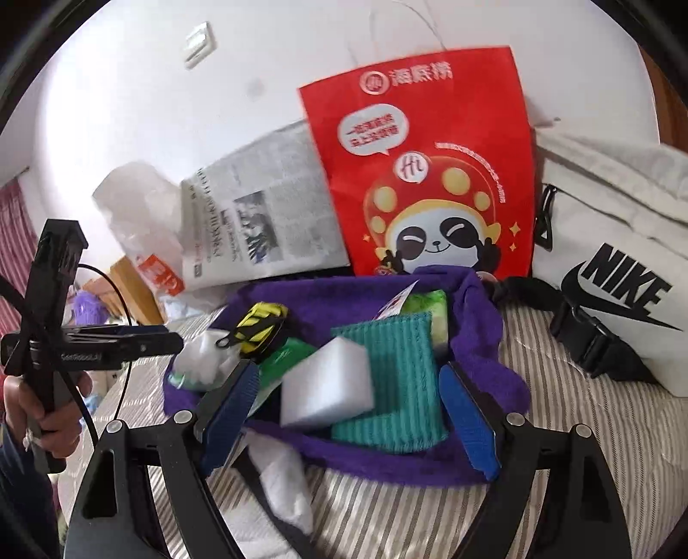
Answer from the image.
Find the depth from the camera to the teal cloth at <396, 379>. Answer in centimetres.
The camera is 20 cm from the teal cloth at <396, 379>.
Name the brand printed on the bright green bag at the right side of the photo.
The bag at the right is white rather than green, and it has NIKE printed on it.
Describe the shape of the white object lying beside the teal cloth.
It is a rectangular block.
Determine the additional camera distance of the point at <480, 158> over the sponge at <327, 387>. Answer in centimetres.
I'd say 4 cm.
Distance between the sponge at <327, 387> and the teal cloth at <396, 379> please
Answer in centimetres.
Looks like 6 cm.
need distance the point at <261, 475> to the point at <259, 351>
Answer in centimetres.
Estimated: 15 cm.
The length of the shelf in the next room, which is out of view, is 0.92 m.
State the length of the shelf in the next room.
The shelf in the next room is 0.92 m long.
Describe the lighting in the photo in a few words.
Bright, fairly even indoor lighting.
